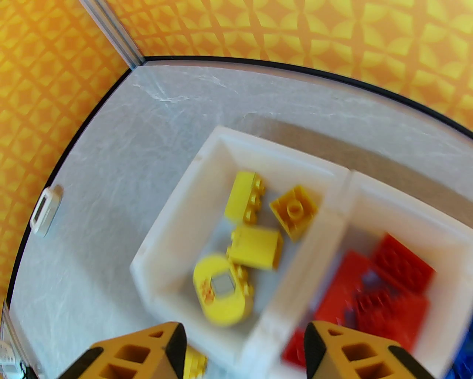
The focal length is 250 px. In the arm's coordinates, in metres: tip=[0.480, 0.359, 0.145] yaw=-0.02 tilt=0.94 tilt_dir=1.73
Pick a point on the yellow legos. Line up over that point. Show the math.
Yellow legos: pixel (254, 245)
Going straight down, the gripper lands at: (265, 321)
Error right in the picture ≈ -0.013 m
Error up in the picture ≈ 0.063 m
Picture right, in the arm's axes = (cos(yaw), sin(yaw)) = (cos(-0.02), sin(-0.02)) = (1.000, -0.020)
Picture up, in the arm's axes = (-sin(yaw), cos(yaw)) = (0.020, 1.000)
Move = error right * picture right + error up * picture up = -0.013 * (1.000, -0.020) + 0.063 * (0.020, 1.000) = (-0.012, 0.063) m
Goal = tip + move = (0.480, 0.359) + (-0.012, 0.063) = (0.468, 0.422) m
Distance to move = sqrt((-0.012)^2 + 0.063^2) = 0.064 m
Lined up before moving (within 0.02 m)? 0.064 >= 0.02, so no
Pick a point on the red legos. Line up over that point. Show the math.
Red legos: pixel (383, 292)
Going straight down, the gripper lands at: (265, 321)
Error right in the picture ≈ 0.096 m
Error up in the picture ≈ 0.011 m
Picture right, in the arm's axes = (cos(yaw), sin(yaw)) = (cos(-0.02), sin(-0.02)) = (1.000, -0.020)
Picture up, in the arm's axes = (-sin(yaw), cos(yaw)) = (0.020, 1.000)
Move = error right * picture right + error up * picture up = 0.096 * (1.000, -0.020) + 0.011 * (0.020, 1.000) = (0.096, 0.009) m
Goal = tip + move = (0.480, 0.359) + (0.096, 0.009) = (0.576, 0.368) m
Distance to move = sqrt(0.096^2 + 0.009^2) = 0.096 m
Lined up before moving (within 0.02 m)? 0.096 >= 0.02, so no
